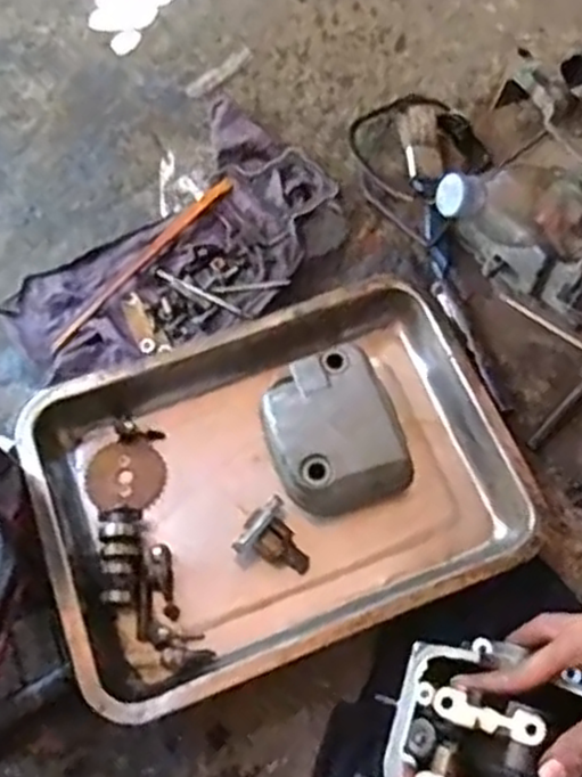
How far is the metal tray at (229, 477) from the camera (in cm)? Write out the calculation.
Edges: (47, 575), (501, 417)
Physical size: about 37.5 cm
Size in the image = sqrt((501 - 47)^2 + (575 - 417)^2) = 481 px
Focal length: about 820 px
Distance from the camera = focal length * physical size / size in the image = 820 * 37.5 / 481 = 63.9 cm
